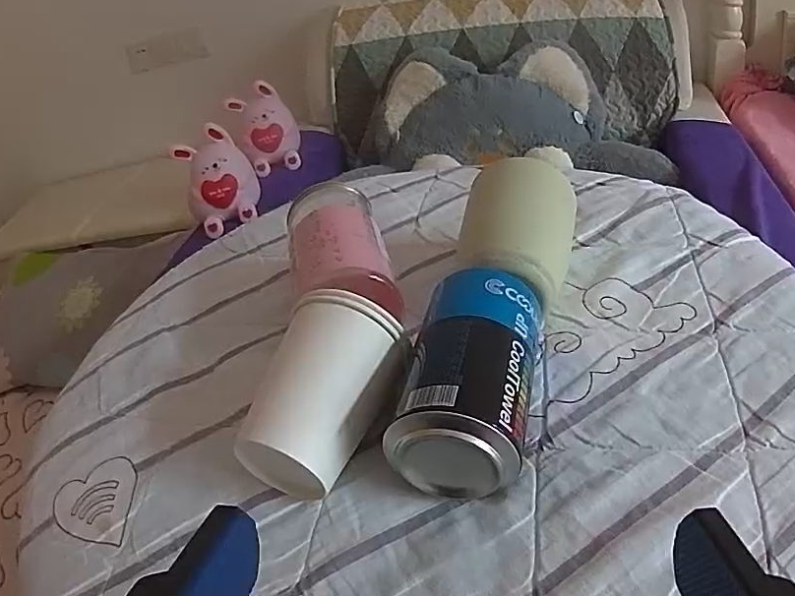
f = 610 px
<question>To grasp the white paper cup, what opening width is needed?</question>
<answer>Around 6.0 cm</answer>
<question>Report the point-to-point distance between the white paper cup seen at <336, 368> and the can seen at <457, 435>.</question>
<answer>Around 7.5 cm</answer>
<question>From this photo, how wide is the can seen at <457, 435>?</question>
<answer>Around 5.7 cm</answer>
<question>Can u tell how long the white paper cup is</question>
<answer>Around 10.6 cm</answer>
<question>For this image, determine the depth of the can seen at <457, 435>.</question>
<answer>Around 25.7 cm</answer>
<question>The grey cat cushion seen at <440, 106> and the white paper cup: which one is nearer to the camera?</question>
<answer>The white paper cup</answer>
